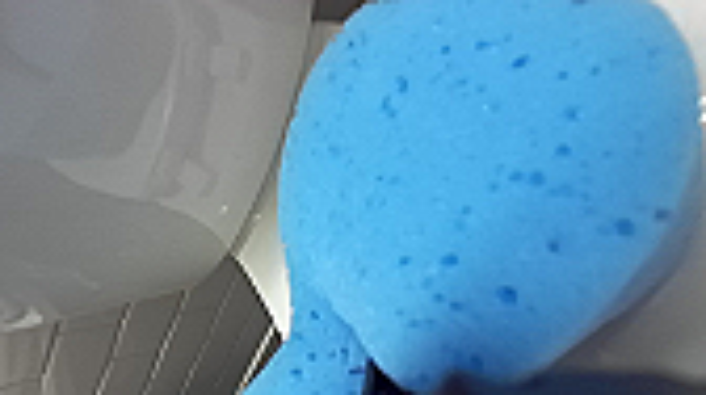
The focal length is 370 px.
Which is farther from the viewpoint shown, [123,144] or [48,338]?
[48,338]

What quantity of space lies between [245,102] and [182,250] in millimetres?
121

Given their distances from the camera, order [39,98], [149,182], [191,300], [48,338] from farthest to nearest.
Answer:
[191,300], [48,338], [149,182], [39,98]

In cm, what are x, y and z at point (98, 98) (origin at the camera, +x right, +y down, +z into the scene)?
(-12.5, -5.2, 18.7)

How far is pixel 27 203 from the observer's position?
0.190 meters

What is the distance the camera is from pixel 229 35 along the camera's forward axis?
217 millimetres

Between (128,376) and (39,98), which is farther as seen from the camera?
(128,376)

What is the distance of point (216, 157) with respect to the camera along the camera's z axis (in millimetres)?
245

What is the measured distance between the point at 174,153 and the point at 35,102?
0.070 metres

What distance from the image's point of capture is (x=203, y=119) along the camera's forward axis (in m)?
0.227

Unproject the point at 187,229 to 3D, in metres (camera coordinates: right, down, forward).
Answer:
(-0.112, 0.020, 0.265)

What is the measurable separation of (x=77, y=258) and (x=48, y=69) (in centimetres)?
11.6

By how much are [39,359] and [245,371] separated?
442 mm

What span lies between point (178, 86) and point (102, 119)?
0.141 feet

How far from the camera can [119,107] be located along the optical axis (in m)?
0.194

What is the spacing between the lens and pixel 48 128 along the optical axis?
17.9cm

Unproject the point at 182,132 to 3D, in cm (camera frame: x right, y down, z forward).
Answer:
(-9.7, -4.2, 22.2)

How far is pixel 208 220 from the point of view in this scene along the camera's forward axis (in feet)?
0.893

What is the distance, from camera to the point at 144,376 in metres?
0.632

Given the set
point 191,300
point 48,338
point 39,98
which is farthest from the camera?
point 191,300

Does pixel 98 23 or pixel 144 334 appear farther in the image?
pixel 144 334

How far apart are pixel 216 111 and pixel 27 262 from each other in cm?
13.9

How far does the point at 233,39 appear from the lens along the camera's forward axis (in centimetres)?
21.9
